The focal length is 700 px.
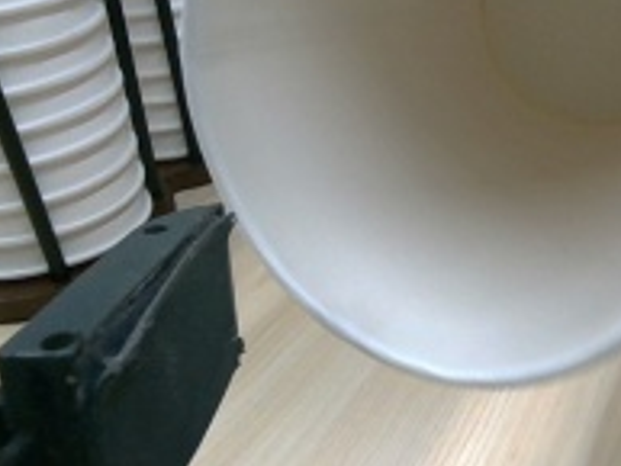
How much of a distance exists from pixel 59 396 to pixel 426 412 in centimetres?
18.2

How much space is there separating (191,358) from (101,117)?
0.742ft

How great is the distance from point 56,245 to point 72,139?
4.3 cm

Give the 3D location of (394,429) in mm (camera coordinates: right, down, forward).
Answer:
(28, 64, 232)

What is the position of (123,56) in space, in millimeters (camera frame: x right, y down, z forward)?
(-78, -76, 315)

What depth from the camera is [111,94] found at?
0.299 metres

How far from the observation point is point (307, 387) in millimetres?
254

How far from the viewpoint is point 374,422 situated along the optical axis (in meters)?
0.236

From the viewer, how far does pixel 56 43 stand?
269 mm

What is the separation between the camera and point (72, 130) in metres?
0.287

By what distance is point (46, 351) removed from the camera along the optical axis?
70 millimetres

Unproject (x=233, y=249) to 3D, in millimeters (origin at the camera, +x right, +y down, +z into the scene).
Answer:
(-33, 7, 333)

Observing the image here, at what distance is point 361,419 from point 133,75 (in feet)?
0.591

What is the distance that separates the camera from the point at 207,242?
0.308 ft

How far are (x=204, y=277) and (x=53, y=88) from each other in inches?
8.15

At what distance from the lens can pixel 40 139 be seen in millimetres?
279

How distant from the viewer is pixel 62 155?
286mm
